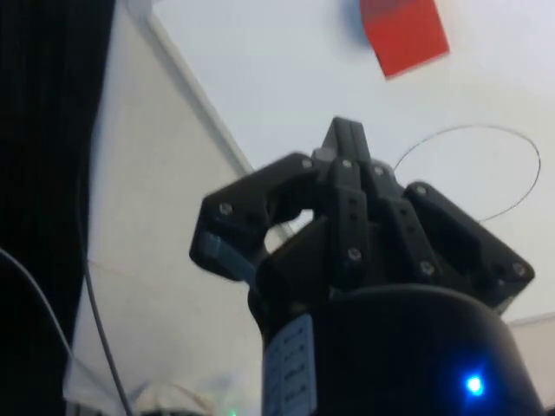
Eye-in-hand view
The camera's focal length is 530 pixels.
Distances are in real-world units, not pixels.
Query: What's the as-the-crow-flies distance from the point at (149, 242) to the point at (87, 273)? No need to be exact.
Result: 101mm.
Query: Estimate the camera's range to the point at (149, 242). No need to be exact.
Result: 631mm.
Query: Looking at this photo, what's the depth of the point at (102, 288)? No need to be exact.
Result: 695mm.
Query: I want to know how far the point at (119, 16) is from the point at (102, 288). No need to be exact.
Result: 381mm.
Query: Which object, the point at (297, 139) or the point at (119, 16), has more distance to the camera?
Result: The point at (297, 139).
